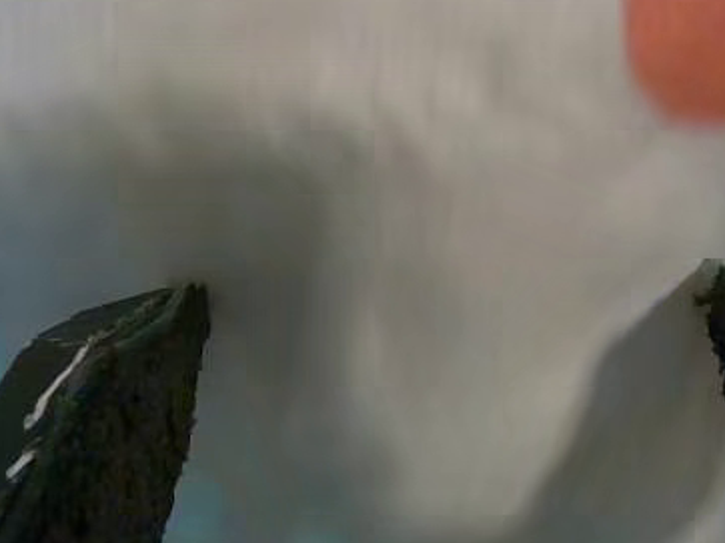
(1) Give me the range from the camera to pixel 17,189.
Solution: roughly 0.099 metres
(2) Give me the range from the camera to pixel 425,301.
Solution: roughly 0.106 metres
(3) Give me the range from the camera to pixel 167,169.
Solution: roughly 0.098 metres
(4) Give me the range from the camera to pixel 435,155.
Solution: roughly 0.096 metres
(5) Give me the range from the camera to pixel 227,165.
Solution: roughly 0.097 metres
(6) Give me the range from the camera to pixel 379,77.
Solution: roughly 0.093 metres
